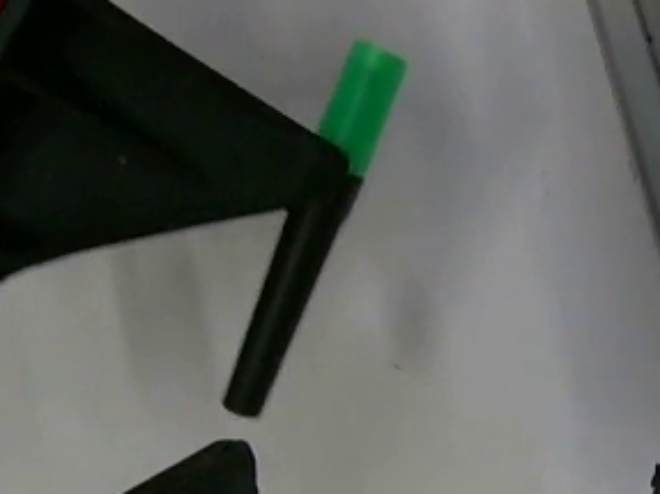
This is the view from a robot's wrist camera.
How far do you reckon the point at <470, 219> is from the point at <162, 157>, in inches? 6.2 inches
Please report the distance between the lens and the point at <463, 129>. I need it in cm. 35.8 centimetres
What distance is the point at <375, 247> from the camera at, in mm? 367 millimetres
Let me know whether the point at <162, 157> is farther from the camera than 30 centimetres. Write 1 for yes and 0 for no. 0
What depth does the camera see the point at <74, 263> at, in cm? 43.7 centimetres
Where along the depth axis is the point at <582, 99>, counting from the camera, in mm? 337 millimetres
